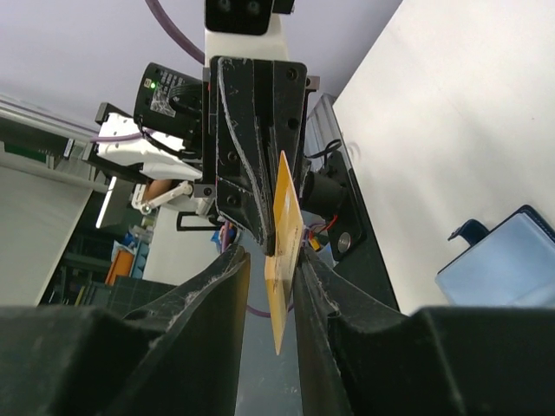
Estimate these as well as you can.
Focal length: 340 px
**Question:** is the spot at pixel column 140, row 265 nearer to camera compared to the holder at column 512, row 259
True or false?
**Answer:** False.

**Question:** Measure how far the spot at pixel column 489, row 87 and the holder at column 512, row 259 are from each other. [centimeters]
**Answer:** About 18.3 centimeters.

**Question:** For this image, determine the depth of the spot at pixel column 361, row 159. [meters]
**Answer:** About 0.525 meters from the camera.

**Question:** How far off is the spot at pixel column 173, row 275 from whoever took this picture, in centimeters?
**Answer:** I'd estimate 259.3 centimeters.

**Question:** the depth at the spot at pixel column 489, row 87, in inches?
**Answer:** Close to 13.5 inches.

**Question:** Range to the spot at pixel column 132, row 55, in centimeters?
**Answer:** Approximately 64.1 centimeters.

